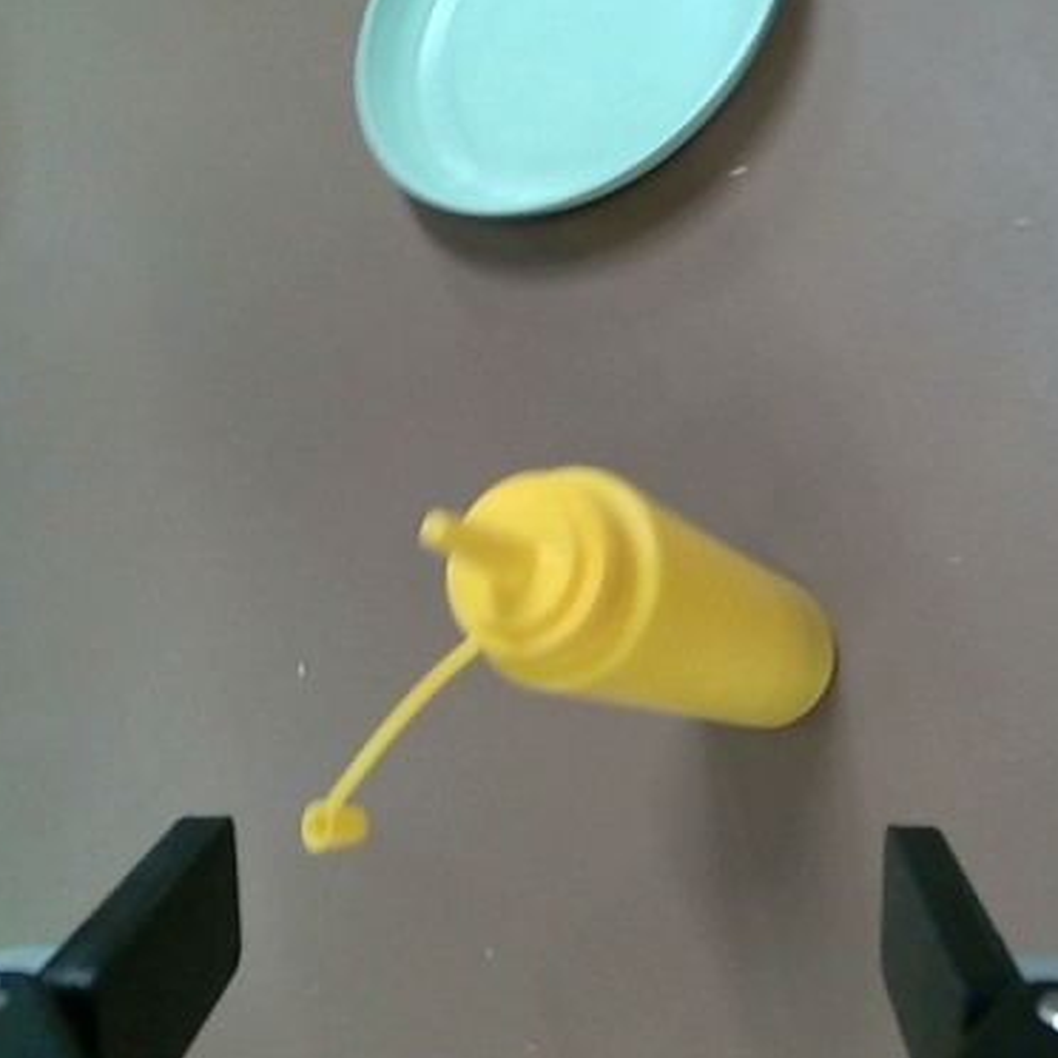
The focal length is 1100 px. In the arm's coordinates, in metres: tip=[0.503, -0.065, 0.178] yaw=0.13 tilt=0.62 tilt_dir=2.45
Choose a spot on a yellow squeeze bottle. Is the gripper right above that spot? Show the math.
Yellow squeeze bottle: at (590, 592)
Where the gripper would land: (880, 828)
Error right in the picture ≈ -0.016 m
Error up in the picture ≈ 0.046 m
Picture right, in the arm's axes = (cos(yaw), sin(yaw)) = (cos(0.13), sin(0.13)) = (0.992, 0.130)
Picture up, in the arm's axes = (-sin(yaw), cos(yaw)) = (-0.130, 0.992)
Move = error right * picture right + error up * picture up = -0.016 * (0.992, 0.130) + 0.046 * (-0.130, 0.992) = (-0.022, 0.044) m
New position = tip + move = (0.503, -0.065) + (-0.022, 0.044) = (0.481, -0.021) m
Length of the move = sqrt((-0.022)^2 + 0.044^2) = 0.049 m
Lined up (within 0.02 m)? 0.049 >= 0.02, so no
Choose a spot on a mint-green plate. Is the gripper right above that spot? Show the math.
Mint-green plate: at (570, 9)
Where the gripper would land: (880, 828)
Error right in the picture ≈ -0.101 m
Error up in the picture ≈ 0.326 m
Picture right, in the arm's axes = (cos(yaw), sin(yaw)) = (cos(0.13), sin(0.13)) = (0.992, 0.130)
Picture up, in the arm's axes = (-sin(yaw), cos(yaw)) = (-0.130, 0.992)
Move = error right * picture right + error up * picture up = -0.101 * (0.992, 0.130) + 0.326 * (-0.130, 0.992) = (-0.143, 0.310) m
New position = tip + move = (0.503, -0.065) + (-0.143, 0.310) = (0.360, 0.245) m
Length of the move = sqrt((-0.143)^2 + 0.310^2) = 0.341 m
Lined up (within 0.02 m)? 0.341 >= 0.02, so no
